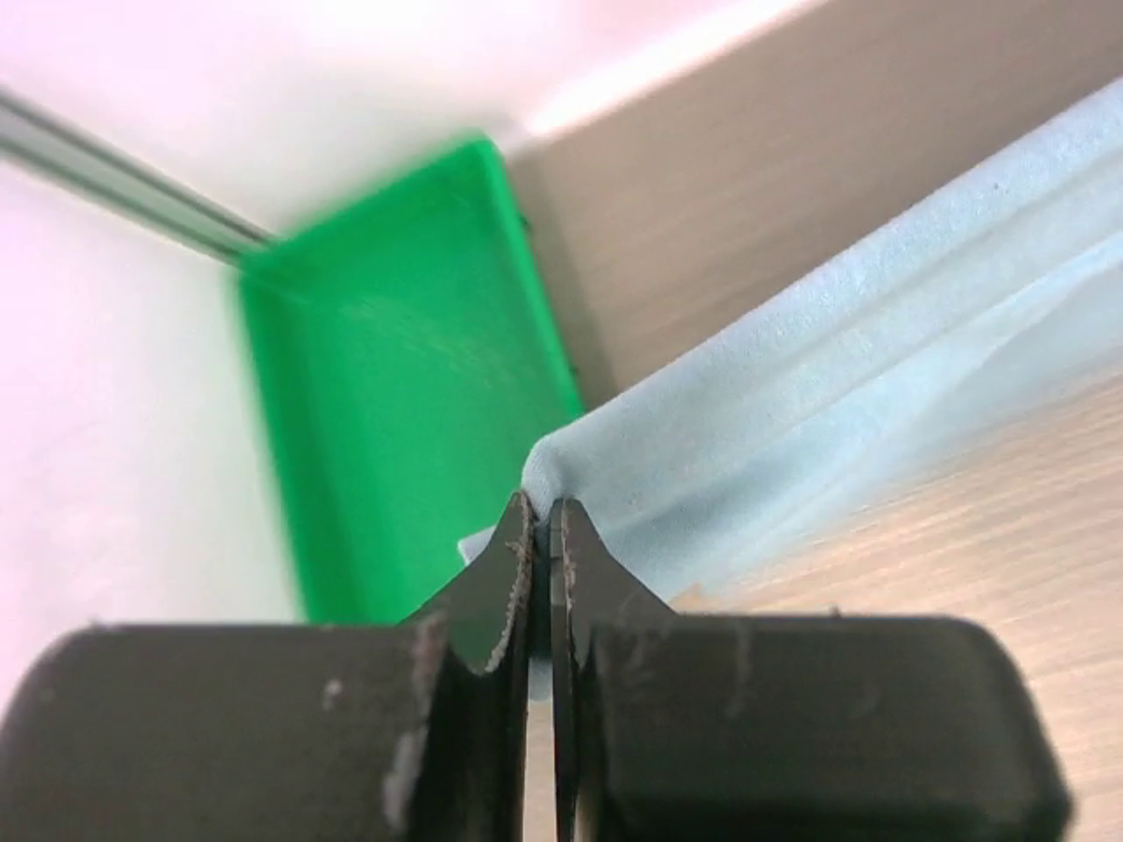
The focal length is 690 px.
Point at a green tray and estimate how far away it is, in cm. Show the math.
Position in the image: (411, 363)
Edge pixels: (346, 210), (455, 541)
Size in pixels = sqrt((455 - 346)^2 + (541 - 210)^2) = 348 px
Actual size: about 27.5 cm
Depth = focal length * actual size / size in pixels = 690 * 27.5 / 348 = 54.5 cm
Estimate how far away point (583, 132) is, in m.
0.557
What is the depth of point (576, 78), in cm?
52.7
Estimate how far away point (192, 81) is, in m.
0.429
